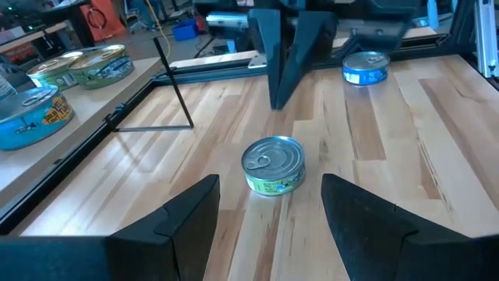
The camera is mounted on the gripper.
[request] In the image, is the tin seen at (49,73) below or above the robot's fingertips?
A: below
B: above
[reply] B
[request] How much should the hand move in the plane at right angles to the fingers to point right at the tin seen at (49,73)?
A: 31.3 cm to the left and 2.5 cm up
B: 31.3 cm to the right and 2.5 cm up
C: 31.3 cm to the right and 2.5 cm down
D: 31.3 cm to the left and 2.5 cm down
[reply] A
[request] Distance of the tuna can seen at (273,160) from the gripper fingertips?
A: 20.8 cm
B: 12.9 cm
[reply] A
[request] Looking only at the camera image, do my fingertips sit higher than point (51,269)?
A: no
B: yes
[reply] B
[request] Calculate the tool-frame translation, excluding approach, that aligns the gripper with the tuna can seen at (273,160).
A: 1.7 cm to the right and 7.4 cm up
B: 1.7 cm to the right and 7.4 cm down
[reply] B
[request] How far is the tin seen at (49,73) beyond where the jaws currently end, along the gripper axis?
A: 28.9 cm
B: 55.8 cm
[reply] A
